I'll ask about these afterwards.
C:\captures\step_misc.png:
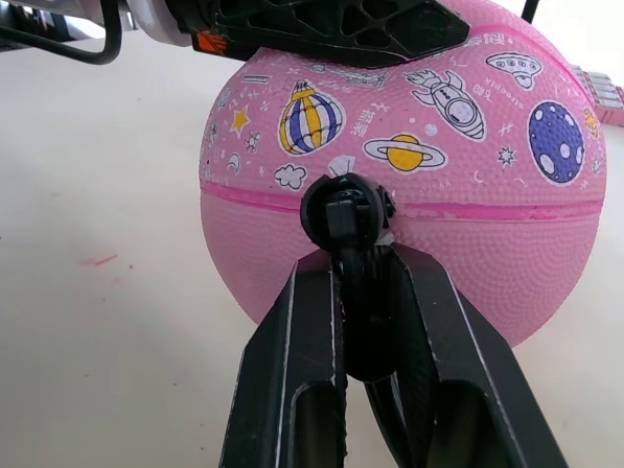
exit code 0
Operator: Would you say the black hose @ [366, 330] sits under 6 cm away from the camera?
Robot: no
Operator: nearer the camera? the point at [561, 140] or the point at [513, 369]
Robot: the point at [513, 369]
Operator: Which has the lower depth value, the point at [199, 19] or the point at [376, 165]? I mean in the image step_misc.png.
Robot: the point at [376, 165]
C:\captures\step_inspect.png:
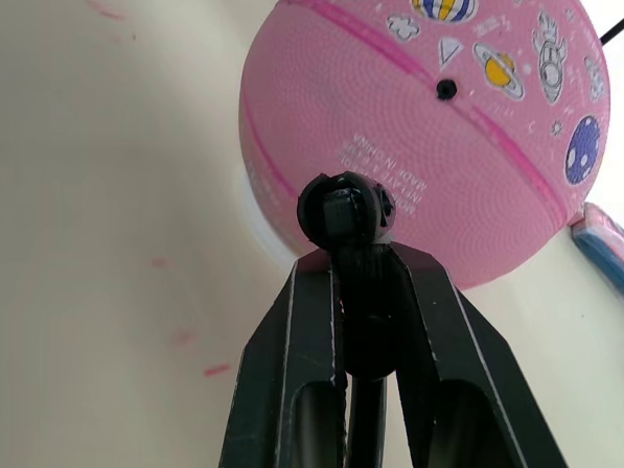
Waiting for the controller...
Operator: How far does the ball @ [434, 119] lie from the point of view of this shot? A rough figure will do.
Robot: about 13 cm
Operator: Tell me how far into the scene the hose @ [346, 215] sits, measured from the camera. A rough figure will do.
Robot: about 8 cm
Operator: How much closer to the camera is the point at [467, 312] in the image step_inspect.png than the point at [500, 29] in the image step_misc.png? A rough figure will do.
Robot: 6 cm
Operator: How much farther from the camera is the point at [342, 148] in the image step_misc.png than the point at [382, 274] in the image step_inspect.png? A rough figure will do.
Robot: 2 cm
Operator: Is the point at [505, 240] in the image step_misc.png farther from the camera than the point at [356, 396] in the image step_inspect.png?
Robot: yes
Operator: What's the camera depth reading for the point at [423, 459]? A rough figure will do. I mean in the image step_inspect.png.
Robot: about 7 cm
